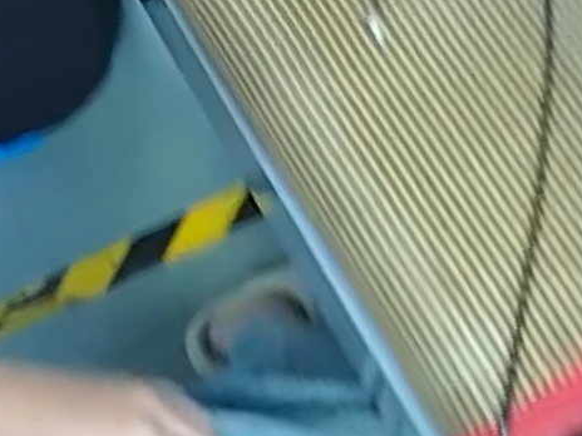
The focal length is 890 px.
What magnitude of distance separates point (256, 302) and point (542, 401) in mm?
559

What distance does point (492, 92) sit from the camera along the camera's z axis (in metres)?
0.45

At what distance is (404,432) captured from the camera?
22.66 inches

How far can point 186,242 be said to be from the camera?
3.383ft

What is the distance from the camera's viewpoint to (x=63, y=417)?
0.39 m

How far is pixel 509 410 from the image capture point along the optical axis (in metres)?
0.41

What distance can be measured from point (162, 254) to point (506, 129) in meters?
0.64

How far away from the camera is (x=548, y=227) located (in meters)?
0.43

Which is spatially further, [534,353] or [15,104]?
[15,104]

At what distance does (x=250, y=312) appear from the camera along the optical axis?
93.8 cm

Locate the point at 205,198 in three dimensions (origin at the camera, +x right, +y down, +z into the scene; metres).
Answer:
(-0.102, -0.023, 1.050)

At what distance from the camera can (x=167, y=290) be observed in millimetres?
1004

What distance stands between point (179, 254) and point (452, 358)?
2.083 ft

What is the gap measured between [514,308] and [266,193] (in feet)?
2.08

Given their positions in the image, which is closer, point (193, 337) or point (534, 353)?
point (534, 353)

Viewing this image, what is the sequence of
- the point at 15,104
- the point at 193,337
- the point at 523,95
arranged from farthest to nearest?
the point at 193,337, the point at 15,104, the point at 523,95

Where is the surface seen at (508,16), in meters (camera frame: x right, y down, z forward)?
(0.113, -0.104, 0.461)

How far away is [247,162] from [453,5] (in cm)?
61.0

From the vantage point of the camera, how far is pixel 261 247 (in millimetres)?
1010

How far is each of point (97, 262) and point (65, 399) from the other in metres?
0.63

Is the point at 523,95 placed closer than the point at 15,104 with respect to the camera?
Yes

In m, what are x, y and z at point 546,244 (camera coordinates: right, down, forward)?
(0.121, 0.013, 0.426)

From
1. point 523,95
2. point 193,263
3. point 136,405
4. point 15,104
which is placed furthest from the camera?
point 193,263
